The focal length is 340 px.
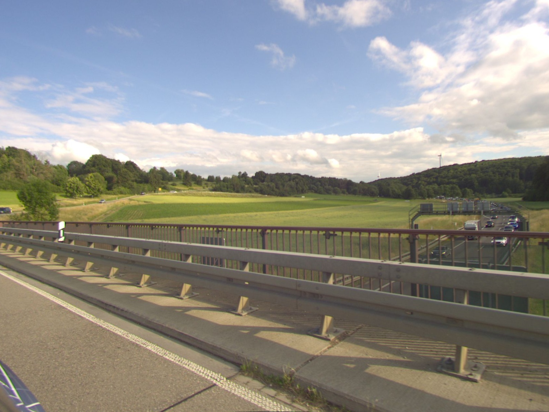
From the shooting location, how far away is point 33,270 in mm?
8373

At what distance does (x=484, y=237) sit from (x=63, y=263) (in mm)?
9425

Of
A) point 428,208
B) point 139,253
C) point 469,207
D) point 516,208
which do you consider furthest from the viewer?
point 428,208

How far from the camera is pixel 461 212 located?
46.7 m

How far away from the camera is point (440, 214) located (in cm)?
4842

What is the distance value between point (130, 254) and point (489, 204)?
48.8 m

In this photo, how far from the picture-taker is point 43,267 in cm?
888

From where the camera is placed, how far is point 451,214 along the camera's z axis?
156 ft

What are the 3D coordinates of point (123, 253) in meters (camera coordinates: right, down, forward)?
(-3.92, 1.19, 8.90)

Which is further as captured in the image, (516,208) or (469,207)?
(469,207)

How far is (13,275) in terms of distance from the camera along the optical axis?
28.0ft

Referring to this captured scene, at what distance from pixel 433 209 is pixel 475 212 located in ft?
18.2

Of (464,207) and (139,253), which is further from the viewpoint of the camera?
(464,207)

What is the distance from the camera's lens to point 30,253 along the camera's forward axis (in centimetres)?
1164

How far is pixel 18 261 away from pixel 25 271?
219 centimetres

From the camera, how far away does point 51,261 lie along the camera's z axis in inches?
386

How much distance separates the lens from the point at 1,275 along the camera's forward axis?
8342 mm

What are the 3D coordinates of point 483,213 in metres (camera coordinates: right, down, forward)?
(27.68, 0.97, 45.08)

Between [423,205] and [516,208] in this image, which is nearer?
[516,208]

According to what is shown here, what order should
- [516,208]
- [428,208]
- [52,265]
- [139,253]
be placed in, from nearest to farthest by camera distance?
[139,253] < [52,265] < [516,208] < [428,208]

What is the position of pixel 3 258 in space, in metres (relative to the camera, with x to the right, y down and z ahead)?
(-9.13, 1.71, 11.61)

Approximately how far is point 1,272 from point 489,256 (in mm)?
11103

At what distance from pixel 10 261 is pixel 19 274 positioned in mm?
2458
